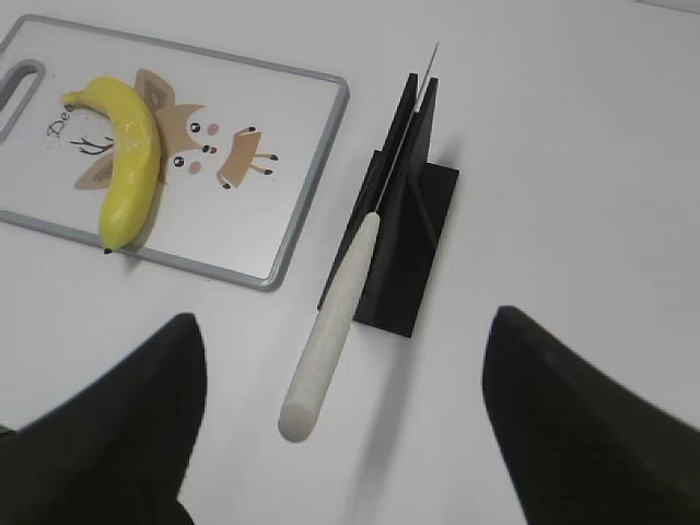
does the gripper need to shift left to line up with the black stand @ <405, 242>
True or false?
False

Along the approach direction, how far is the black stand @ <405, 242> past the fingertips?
Approximately 0.292 metres

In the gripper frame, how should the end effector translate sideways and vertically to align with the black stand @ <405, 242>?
0.052 metres to the right; 0.105 metres down

